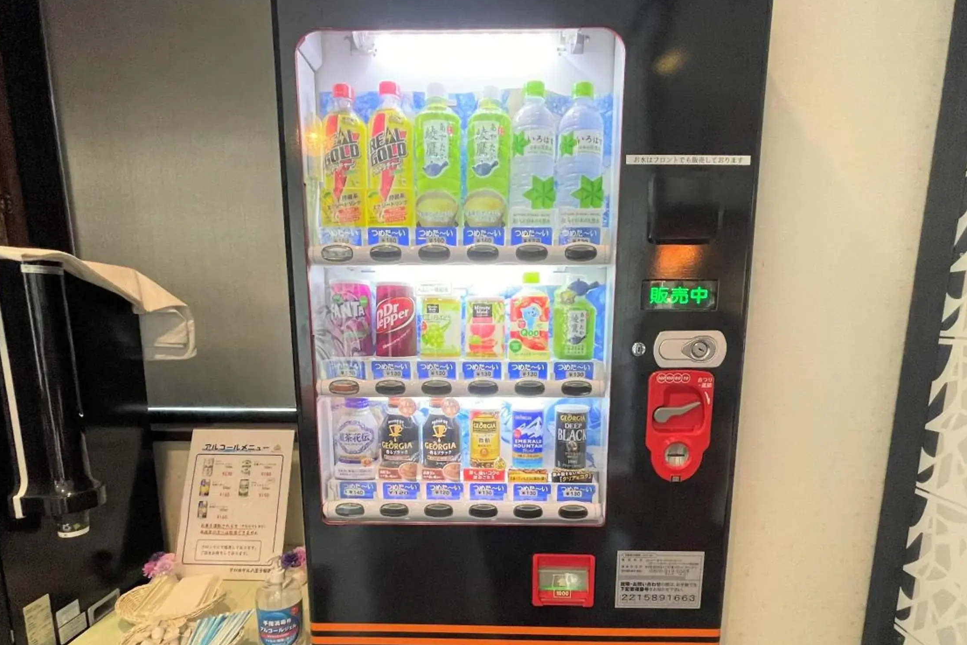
the illuminated display shelf located at (457, 267) z-depth	106 cm
the hand sanitizer bottle located at (282, 616) range from camera	114 cm
farthest of pixel (233, 277) and pixel (355, 162)	pixel (233, 277)
more distant of pixel (46, 76) / pixel (577, 205)	pixel (46, 76)
camera range to the green tea bottle located at (436, 162)	96 cm
range the hand sanitizer bottle located at (282, 616) to the green tea bottle located at (436, 162)	77 cm
